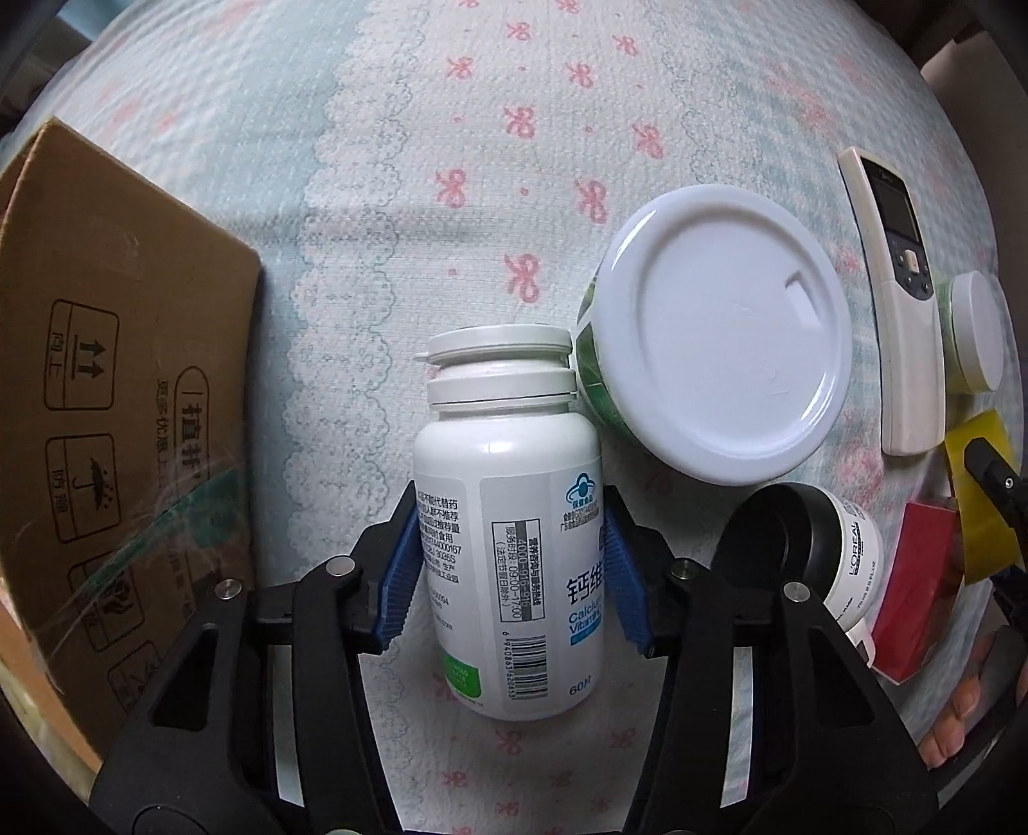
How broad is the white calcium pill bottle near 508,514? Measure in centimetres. Roughly 4.5 centimetres.
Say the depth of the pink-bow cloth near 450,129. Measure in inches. About 4.7 inches.
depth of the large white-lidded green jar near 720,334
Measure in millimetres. Around 74 millimetres.
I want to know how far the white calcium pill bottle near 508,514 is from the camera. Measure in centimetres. I'd say 8.2 centimetres.
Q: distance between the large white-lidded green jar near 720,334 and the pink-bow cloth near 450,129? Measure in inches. Straight line: 4.5 inches.
